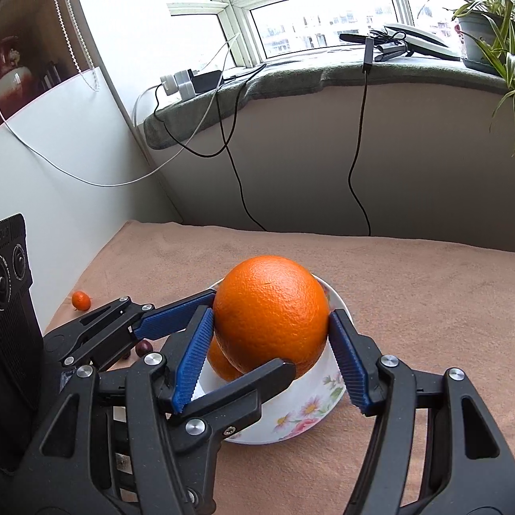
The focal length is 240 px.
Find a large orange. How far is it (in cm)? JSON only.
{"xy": [270, 306], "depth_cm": 10.4}
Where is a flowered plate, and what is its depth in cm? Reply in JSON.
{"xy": [314, 394], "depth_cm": 16.8}
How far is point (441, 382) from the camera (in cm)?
6.1
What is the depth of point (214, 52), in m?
0.745
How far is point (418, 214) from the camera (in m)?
0.366
